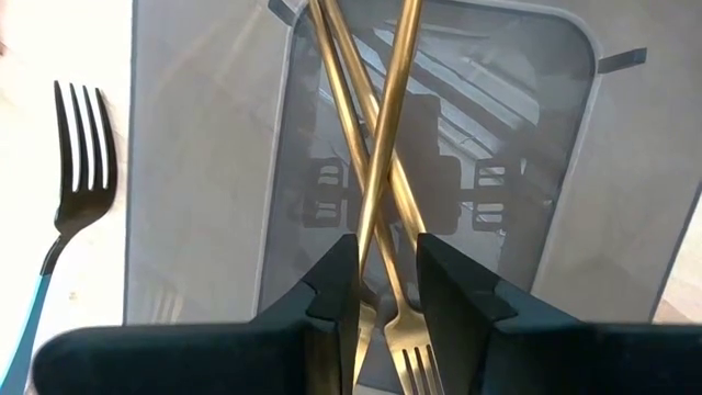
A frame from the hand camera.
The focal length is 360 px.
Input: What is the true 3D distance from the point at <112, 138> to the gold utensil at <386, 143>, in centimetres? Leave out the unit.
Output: 13.0
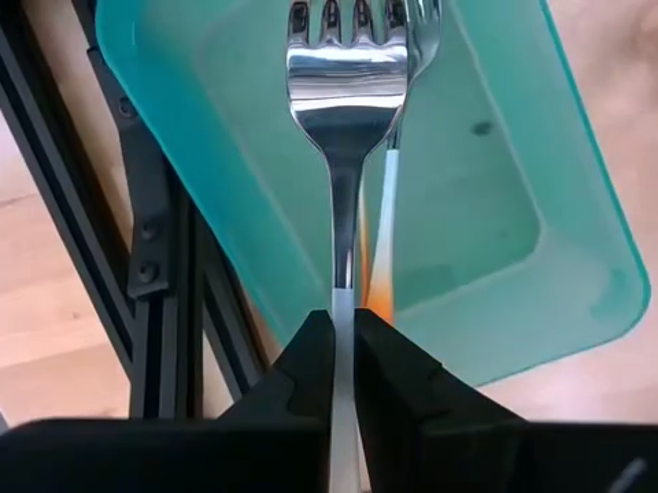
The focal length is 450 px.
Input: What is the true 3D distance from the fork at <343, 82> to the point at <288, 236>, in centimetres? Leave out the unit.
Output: 13.5
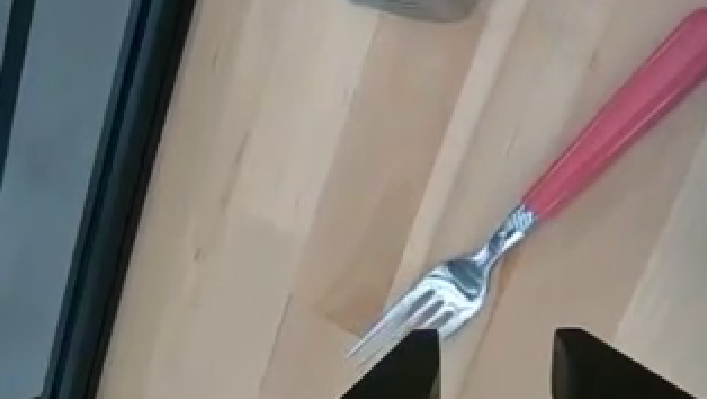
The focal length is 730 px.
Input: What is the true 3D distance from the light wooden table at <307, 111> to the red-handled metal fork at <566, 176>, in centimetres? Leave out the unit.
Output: 12.4
